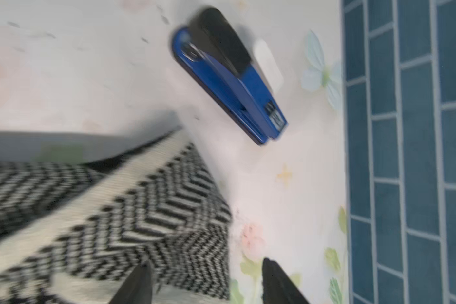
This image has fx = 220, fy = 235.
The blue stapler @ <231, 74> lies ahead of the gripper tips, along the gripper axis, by 6.0 inches.
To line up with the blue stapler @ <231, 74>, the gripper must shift right.
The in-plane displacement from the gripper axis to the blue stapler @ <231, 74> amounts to 1.1 inches to the right and 1.9 inches up.
